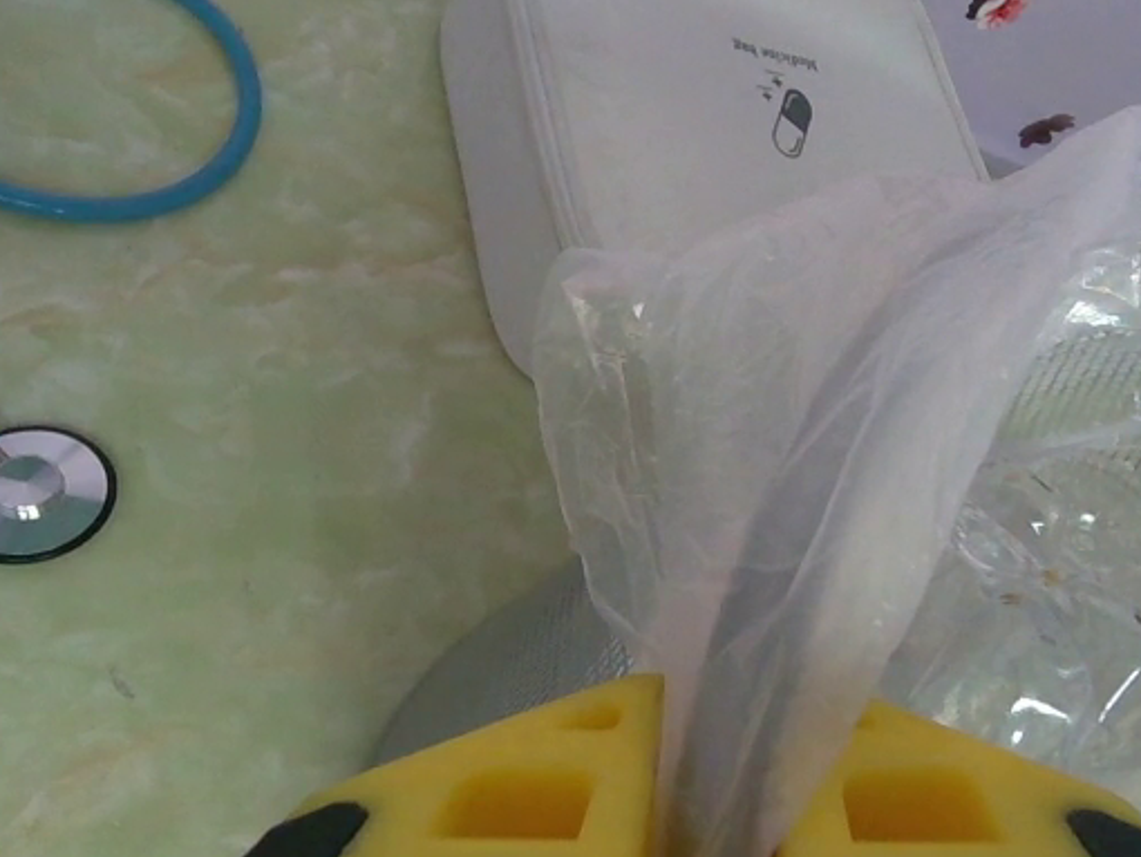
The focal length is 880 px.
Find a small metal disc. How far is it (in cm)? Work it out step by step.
Position in the image: (52, 479)
Edges: (50, 428), (50, 558)
Size in the image = 558 - 428 = 130 px
Physical size ~ 4.2 cm
Depth = focal length * physical size / size in the image = 880 * 4.2 / 130 = 28.4 cm
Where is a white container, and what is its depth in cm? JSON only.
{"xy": [667, 66], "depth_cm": 37.4}
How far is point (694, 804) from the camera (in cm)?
7.5
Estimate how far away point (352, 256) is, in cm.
36.7
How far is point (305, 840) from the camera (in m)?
0.06
